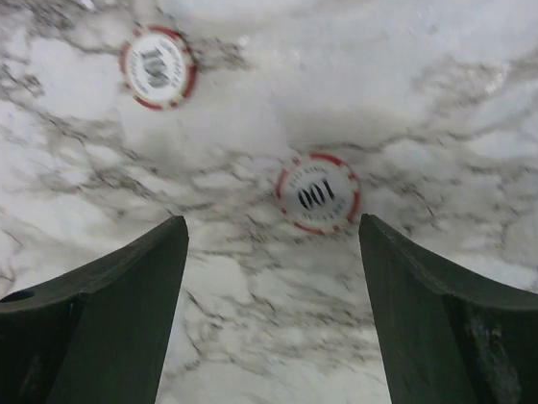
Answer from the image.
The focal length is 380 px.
<question>Distance the end effector must still advance to draw level with the red-and-white chip @ (x=157, y=63)? [centimeters] No need to be exact.</question>
<answer>about 8 cm</answer>
<question>Follow the gripper's pointing line: does it get within 5 cm of the red-and-white chip @ (x=157, y=63)? Answer yes or no.</question>
<answer>no</answer>
